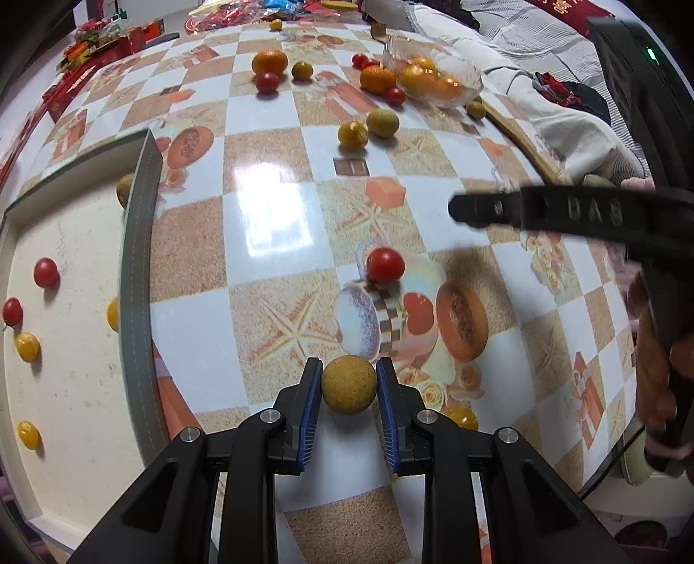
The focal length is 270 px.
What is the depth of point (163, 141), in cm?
16.1
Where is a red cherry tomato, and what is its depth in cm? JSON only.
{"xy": [385, 265], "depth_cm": 14.6}
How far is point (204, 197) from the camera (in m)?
0.15
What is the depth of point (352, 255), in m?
0.16
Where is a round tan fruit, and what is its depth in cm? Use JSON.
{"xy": [349, 384], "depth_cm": 10.4}
